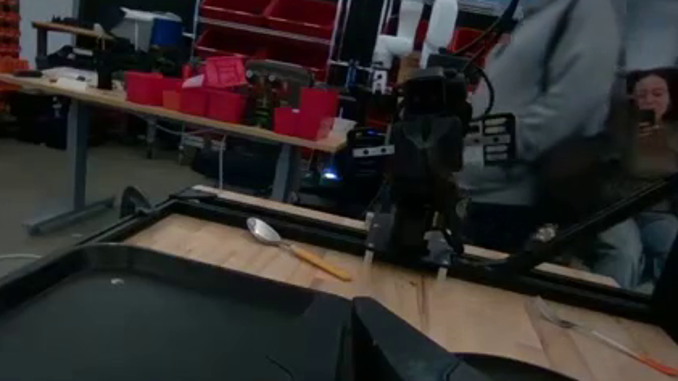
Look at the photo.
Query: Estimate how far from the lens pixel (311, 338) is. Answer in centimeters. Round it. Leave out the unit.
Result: 8
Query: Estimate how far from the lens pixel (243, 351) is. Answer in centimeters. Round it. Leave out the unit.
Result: 46
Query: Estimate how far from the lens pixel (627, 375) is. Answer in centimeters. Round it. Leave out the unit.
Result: 57
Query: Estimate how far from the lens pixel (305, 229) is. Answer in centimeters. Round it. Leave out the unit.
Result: 80
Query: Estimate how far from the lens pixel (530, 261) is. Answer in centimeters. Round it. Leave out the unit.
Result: 74
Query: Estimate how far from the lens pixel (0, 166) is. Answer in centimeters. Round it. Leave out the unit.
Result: 362
